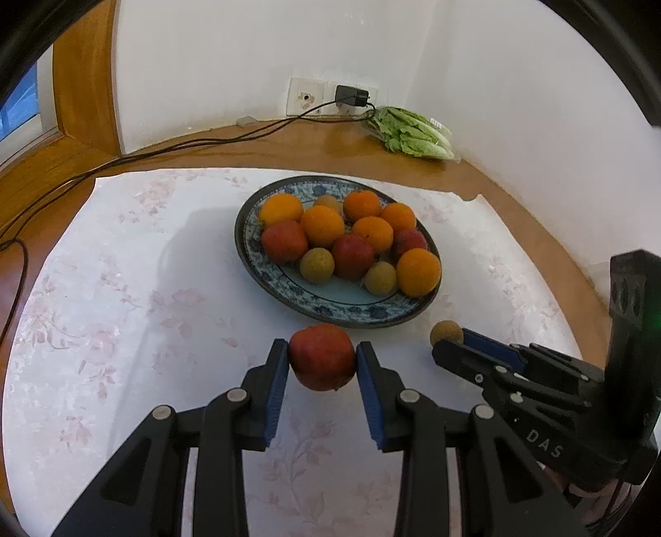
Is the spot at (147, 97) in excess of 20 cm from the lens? Yes.
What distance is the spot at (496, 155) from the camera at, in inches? 19.0
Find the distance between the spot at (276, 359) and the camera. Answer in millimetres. 101
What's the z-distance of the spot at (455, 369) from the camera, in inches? 5.1
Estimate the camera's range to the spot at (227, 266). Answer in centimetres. 18.1
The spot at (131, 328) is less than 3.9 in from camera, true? No.
